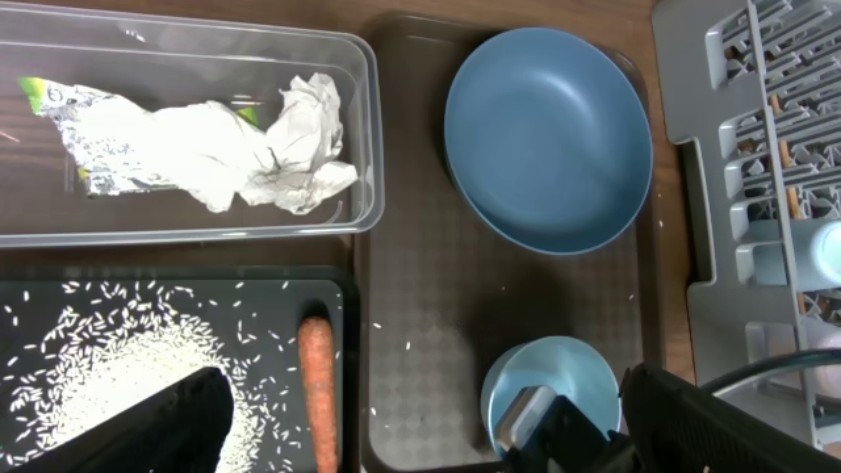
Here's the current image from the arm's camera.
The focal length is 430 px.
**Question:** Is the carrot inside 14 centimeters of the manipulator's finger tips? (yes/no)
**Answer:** no

